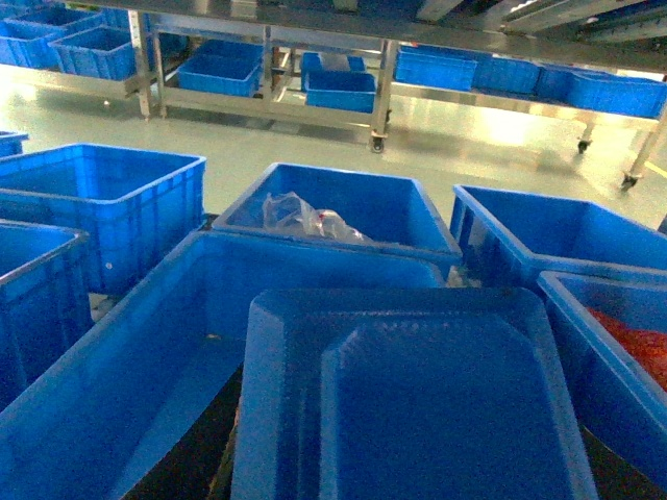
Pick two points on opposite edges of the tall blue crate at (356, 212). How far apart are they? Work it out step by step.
Physical size ≈ 36.4 cm
Opposite edges: (245, 190), (448, 231)
Size in pixels = √((448 - 245)² + (231 - 190)²) = 207 px
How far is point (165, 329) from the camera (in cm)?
45.4
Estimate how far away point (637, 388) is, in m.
0.34
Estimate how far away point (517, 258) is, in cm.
60.6
